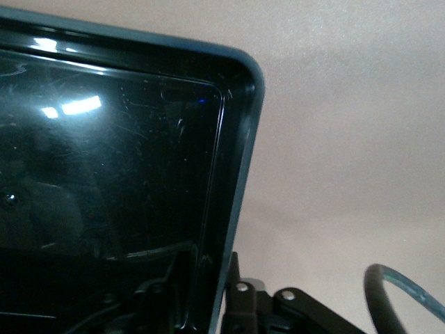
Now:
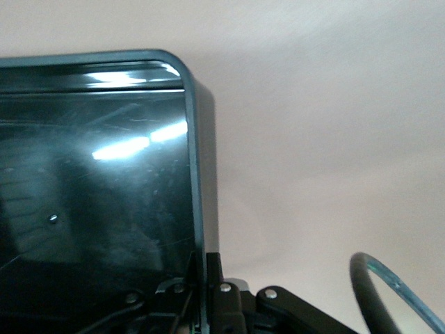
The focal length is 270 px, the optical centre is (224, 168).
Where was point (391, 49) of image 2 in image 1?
out of view
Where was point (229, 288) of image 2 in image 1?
on the gripper
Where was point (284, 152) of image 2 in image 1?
[430, 71]
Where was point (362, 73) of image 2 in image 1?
out of view
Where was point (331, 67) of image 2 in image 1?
out of view
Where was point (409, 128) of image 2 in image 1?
out of view
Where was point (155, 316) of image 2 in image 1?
on the gripper
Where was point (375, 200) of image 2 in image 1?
out of view
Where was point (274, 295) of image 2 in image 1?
on the gripper
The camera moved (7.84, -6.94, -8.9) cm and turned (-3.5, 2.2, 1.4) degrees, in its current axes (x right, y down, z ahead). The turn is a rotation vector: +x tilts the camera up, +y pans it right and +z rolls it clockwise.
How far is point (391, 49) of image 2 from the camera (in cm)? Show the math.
Same point in image 1: out of view, so can't triangulate
Estimated depth: about 25.8 cm
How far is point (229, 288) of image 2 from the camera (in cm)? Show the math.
Same point in image 1: it moves with the camera, so can't triangulate
Estimated depth: about 11.7 cm
